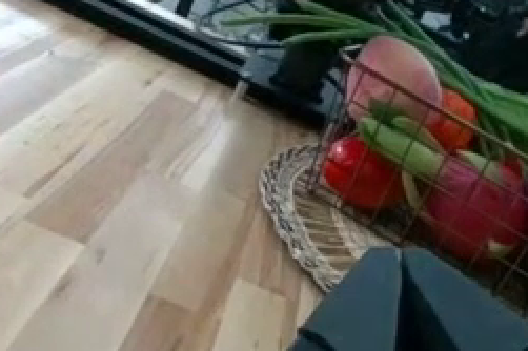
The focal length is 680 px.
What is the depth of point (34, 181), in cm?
42.6
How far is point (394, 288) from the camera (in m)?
0.088
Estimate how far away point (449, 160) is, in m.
0.551
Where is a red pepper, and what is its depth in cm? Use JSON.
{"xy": [358, 171], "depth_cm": 57.9}
